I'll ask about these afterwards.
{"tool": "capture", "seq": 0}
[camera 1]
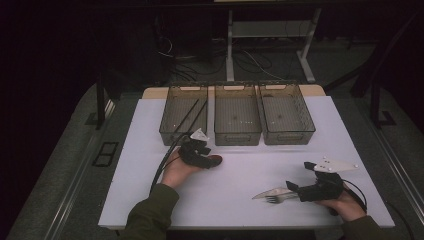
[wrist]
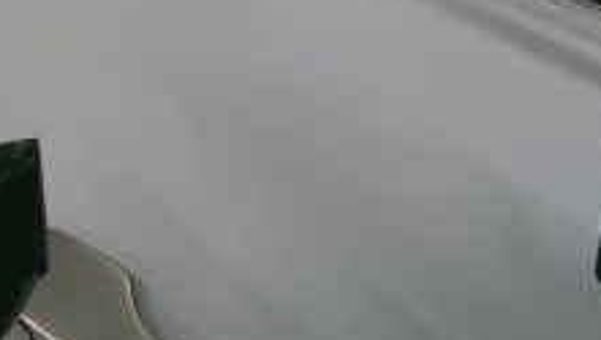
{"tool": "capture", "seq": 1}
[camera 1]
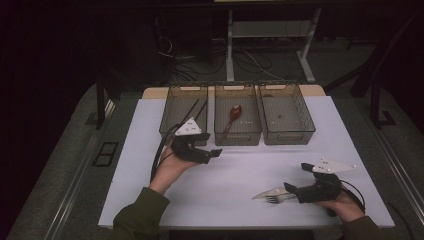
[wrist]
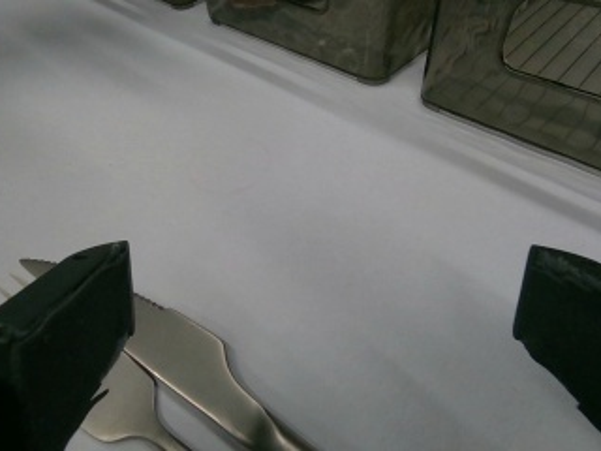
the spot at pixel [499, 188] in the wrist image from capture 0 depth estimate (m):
0.149
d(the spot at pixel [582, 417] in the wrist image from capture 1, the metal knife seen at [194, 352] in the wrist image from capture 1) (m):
0.114
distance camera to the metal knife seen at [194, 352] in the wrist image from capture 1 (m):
0.130
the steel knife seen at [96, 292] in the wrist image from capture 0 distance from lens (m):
0.131
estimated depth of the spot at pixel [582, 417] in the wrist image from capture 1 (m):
0.116
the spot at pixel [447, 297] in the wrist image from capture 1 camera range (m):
0.141
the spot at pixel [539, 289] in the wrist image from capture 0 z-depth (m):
0.134
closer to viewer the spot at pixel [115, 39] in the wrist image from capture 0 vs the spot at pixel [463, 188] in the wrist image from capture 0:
spot at pixel [463, 188] in the wrist image from capture 0
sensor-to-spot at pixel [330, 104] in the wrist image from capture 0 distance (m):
0.164
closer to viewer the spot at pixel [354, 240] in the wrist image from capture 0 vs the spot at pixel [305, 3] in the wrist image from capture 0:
spot at pixel [354, 240] in the wrist image from capture 0
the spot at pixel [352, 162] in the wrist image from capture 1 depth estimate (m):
0.186
